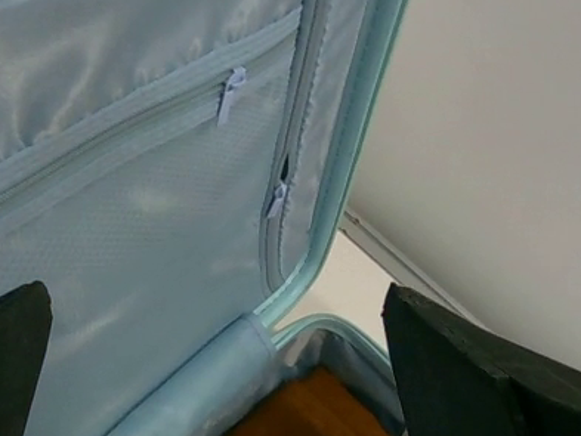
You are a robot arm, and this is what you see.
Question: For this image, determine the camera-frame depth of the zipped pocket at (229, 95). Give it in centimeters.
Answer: 29.6

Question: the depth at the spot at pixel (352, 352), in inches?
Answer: 21.5

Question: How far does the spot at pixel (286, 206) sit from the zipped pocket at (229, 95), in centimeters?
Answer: 15.0

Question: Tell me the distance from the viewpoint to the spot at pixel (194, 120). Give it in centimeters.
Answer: 29.0

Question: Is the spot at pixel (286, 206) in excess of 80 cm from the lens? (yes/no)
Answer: No.

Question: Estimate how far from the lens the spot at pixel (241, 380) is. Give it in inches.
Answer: 18.8

